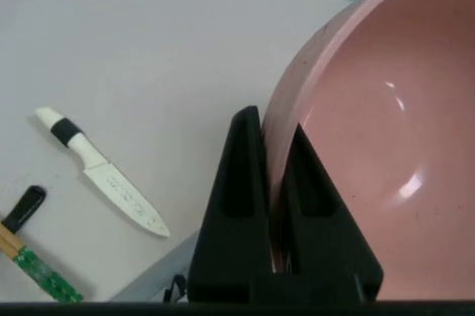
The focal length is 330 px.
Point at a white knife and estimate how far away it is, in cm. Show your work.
Position in the image: (103, 173)
Opposite edges: (93, 181), (111, 164)
Apparent span = √((111 − 93)² + (181 − 164)²) = 25 px
Real span ≈ 2.5 cm
Depth = focal length × real span / apparent span = 330 × 2.5 / 25 = 33.0 cm
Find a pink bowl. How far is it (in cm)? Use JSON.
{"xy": [420, 89], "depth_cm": 14.8}
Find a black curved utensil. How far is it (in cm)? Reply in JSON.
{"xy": [24, 208], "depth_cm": 30.9}
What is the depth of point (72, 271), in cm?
29.9
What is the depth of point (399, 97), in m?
0.150
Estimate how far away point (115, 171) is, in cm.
34.8
